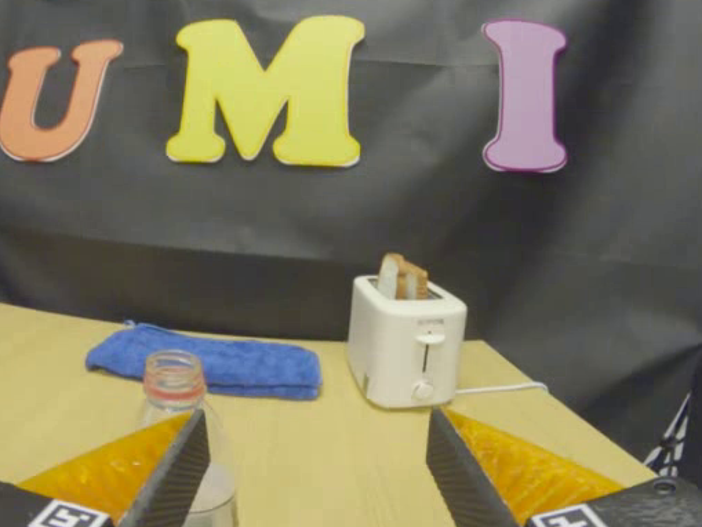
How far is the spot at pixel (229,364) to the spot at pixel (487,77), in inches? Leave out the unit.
26.3
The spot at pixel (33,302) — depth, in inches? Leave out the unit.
31.3
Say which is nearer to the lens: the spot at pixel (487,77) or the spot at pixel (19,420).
spot at pixel (19,420)
